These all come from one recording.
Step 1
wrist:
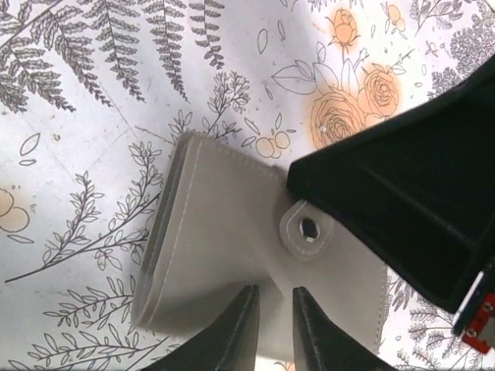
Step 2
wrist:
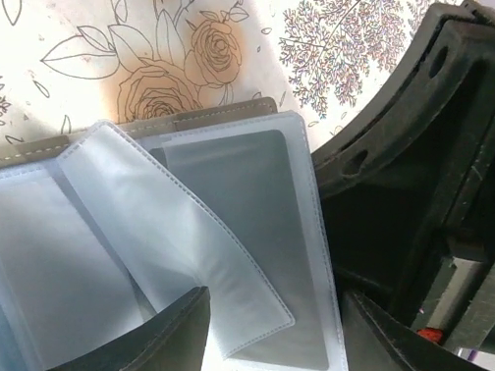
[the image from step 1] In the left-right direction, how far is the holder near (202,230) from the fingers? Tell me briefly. It comes to 0.026 meters left.
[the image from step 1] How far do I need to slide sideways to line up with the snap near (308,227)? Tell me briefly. It comes to 0.014 meters right.
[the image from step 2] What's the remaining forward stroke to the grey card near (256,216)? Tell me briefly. Something like 0.008 meters.
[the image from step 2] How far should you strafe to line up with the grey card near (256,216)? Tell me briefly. Probably 0.006 meters left.
